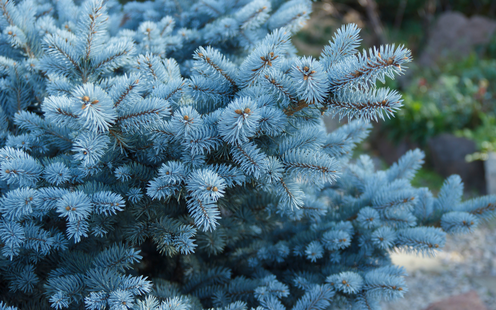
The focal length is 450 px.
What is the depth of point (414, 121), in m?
1.90
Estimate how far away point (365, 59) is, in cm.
65.9
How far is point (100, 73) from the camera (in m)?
0.77
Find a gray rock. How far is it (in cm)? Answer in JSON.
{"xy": [456, 160], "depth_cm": 174.0}
